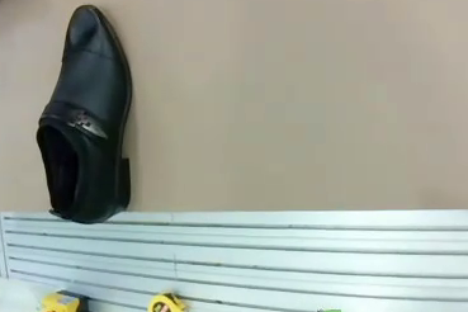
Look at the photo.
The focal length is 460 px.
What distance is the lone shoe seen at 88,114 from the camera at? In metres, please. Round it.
0.52
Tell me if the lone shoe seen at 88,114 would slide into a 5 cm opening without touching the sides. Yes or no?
no
